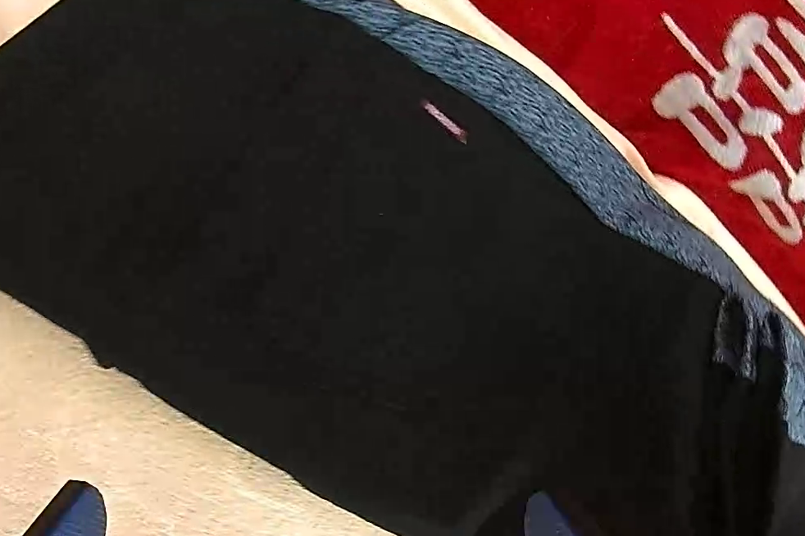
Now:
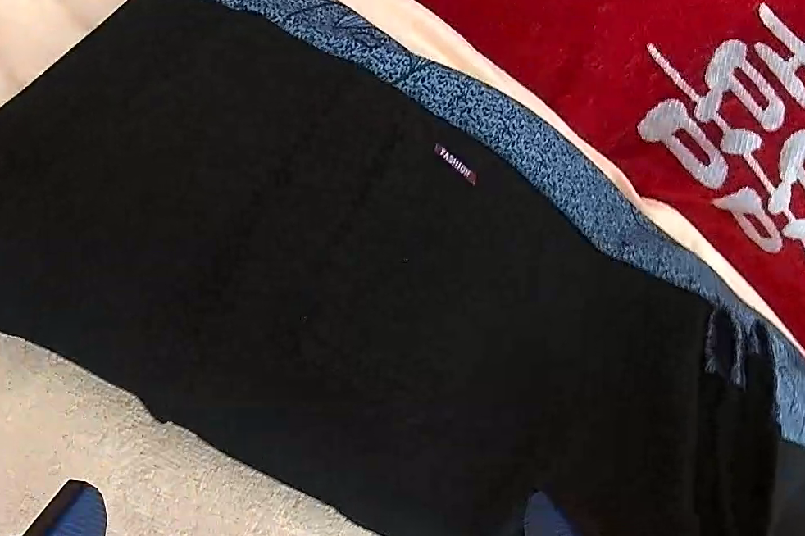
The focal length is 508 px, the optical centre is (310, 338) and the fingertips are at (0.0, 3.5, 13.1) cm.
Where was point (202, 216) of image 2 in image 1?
[166, 168]
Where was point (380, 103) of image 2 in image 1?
[365, 57]
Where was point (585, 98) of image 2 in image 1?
[596, 68]
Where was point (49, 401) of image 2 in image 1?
[9, 347]
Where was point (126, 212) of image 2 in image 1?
[89, 162]
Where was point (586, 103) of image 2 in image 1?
[597, 74]
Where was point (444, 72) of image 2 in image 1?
[436, 28]
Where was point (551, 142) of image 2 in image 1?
[552, 105]
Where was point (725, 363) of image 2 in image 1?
[735, 354]
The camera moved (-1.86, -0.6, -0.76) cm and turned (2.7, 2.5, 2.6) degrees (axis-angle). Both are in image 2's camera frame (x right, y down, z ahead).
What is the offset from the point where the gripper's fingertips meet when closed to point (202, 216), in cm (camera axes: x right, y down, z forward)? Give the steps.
Match in image 1: (166, 168)
Lens distortion: too large to triangulate
Depth by eye ≈ 15.5 cm
Right of the camera ≈ -3.4 cm
Down from the camera ≈ -3.9 cm
Offset = (right, down, depth) - fingertips = (-3.4, -3.9, 15.5) - (0.0, 3.5, 13.1) = (-3.4, -7.4, 2.4) cm
Would closing now pinch that exact spot? no
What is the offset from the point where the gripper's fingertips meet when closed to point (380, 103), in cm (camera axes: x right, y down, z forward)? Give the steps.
Match in image 1: (365, 57)
Lens distortion: noticeable, but triangulation still works here
Without the rotation = (365, 57) rotated by (-2.7, -2.5, -2.6) degrees = (330, 87)
Shift in x = 330 - 380 = -50 px
Pixels from centre = 330 - 310 = 20 px
Depth = (focal length · move right - pixels from centre · move ahead) / shift = (508 · (-1.86) - 20 · (-0.76)) / (-50) = (-944.88 - (-15.2)) / (-50) = -929.68 / (-50) = 18.6 cm
Right of the camera ≈ 2.8 cm
Down from the camera ≈ -9.4 cm
Offset = (right, down, depth) - fingertips = (2.8, -9.4, 18.6) - (0.0, 3.5, 13.1) = (2.8, -12.9, 5.5) cm
Would closing now pinch that exact spot? no
